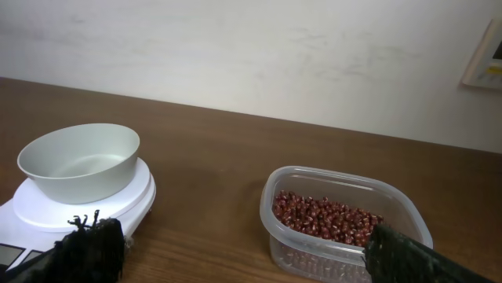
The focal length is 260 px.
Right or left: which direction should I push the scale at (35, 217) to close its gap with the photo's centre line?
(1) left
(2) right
(2)
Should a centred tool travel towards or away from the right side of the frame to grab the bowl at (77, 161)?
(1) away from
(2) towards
(1)
